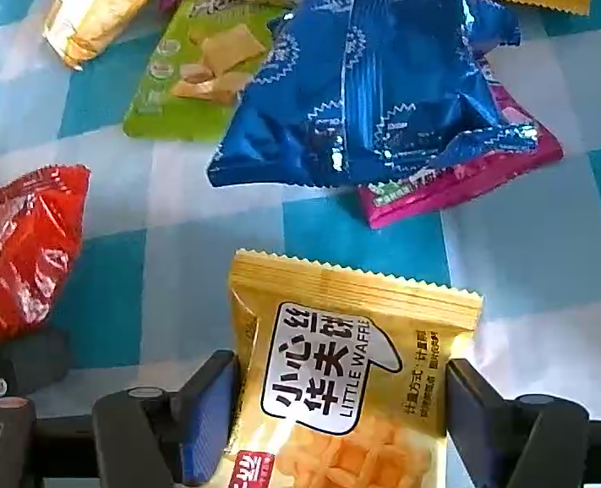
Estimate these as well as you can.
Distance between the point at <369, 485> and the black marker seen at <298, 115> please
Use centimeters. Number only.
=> Can't see any black marker.
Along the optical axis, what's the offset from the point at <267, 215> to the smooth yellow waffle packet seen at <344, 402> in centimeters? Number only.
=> -10.2
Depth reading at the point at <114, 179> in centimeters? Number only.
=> 26.1
